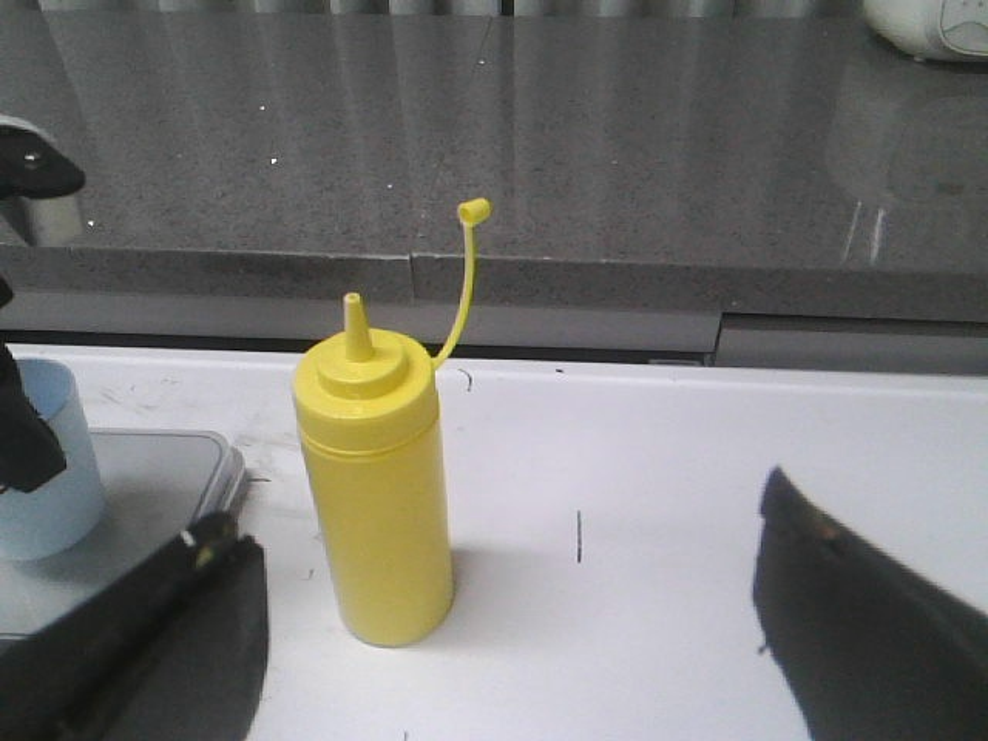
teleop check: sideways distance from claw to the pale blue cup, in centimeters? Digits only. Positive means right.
-21.1
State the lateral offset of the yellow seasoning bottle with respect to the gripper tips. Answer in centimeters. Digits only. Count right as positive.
-5.4
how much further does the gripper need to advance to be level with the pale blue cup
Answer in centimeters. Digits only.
20.8
